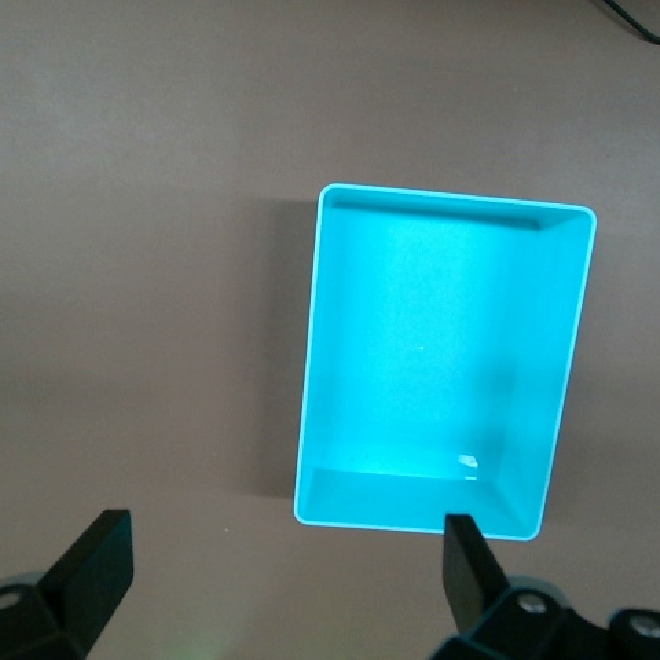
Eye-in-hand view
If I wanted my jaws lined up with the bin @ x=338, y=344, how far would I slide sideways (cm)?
2.7 cm right

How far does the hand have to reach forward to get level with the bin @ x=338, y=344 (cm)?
approximately 42.0 cm

